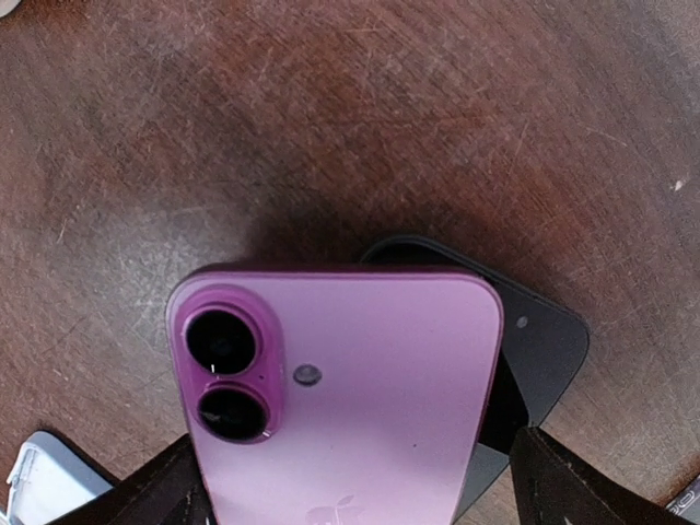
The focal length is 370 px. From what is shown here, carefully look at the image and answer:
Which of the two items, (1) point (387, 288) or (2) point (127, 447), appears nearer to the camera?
(1) point (387, 288)

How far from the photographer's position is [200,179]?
8.7 cm

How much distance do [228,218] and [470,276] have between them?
0.196 feet

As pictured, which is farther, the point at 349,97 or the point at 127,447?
the point at 127,447

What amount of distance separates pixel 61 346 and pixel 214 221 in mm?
80

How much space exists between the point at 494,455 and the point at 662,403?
87mm

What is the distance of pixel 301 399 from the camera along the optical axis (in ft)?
0.24

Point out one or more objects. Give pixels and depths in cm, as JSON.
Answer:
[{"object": "purple phone", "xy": [361, 395], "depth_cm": 7.4}]

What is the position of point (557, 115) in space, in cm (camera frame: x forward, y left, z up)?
(8.3, -5.3, 3.8)

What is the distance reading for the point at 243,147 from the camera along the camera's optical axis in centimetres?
8.5

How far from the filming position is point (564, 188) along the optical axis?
88mm

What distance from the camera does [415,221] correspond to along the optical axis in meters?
0.09

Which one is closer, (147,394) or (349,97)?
(349,97)

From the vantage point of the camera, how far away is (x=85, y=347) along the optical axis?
0.328 feet

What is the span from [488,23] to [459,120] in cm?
2.8

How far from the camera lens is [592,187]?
88 millimetres

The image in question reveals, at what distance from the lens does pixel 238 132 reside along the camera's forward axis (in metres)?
0.09

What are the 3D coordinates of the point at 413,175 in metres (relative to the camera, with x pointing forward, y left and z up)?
(0.088, -0.014, 0.020)
